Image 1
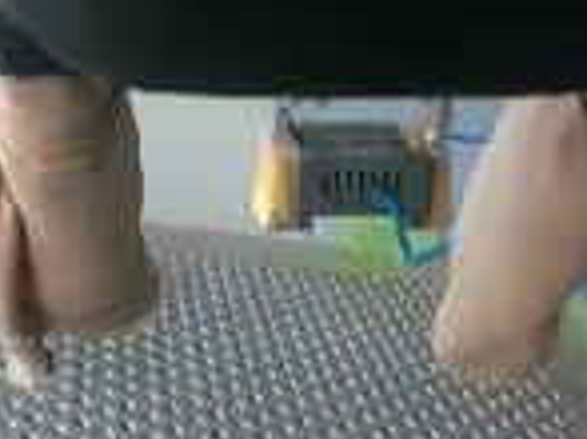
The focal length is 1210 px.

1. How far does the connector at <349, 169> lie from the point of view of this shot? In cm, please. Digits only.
39.2
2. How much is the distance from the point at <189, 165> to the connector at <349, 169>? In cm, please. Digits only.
78.4
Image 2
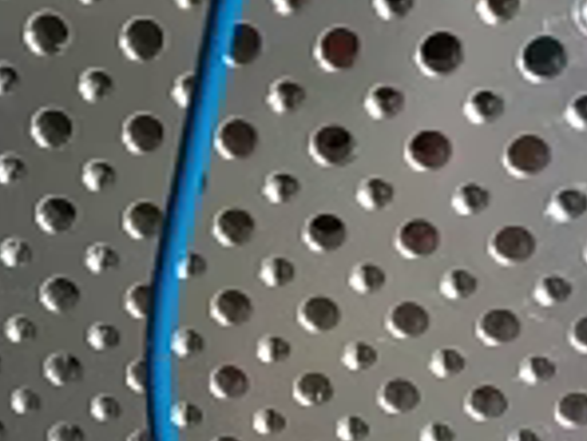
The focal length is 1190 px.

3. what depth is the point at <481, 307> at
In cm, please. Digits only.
26.8
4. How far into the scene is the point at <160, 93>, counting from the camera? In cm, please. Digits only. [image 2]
25.2
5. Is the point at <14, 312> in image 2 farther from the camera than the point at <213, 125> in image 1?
no
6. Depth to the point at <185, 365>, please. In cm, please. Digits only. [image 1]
58.9
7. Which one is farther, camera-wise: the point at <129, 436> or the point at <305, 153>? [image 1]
point at <129, 436>
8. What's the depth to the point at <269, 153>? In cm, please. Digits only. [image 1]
40.1
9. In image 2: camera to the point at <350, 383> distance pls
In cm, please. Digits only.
27.7
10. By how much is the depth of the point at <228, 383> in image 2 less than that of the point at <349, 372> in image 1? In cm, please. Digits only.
32.9
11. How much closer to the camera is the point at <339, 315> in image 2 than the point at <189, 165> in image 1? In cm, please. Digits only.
89.5
